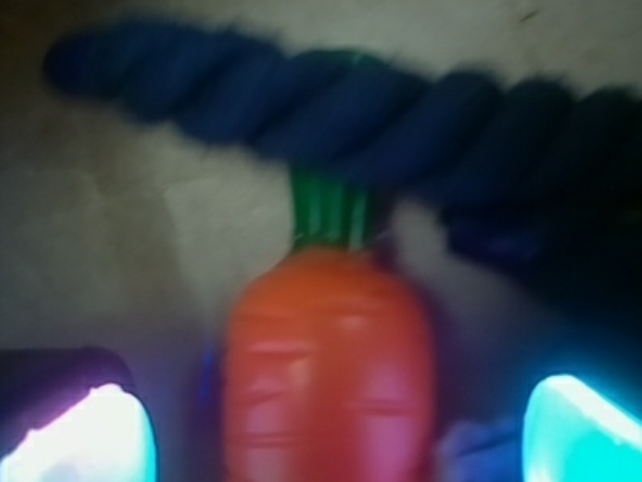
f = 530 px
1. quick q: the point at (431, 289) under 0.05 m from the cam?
No.
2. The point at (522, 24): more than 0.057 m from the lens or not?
Yes.
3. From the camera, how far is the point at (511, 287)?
0.101 m.
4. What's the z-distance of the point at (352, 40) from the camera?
0.113 m.
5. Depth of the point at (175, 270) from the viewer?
0.122 m.
